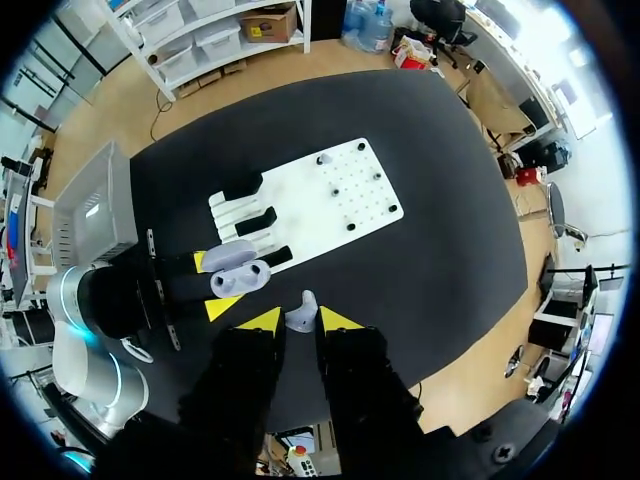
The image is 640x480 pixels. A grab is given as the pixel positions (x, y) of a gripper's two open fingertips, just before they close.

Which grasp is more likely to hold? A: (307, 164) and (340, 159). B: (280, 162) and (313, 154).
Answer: A

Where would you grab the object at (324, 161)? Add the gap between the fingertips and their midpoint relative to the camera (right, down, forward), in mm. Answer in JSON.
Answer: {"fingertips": [[313, 149], [333, 177]], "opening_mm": 59, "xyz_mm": [25, -114, 331]}

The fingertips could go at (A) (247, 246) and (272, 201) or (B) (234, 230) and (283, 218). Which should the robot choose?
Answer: B

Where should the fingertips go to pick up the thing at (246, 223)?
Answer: [[233, 230], [284, 216]]

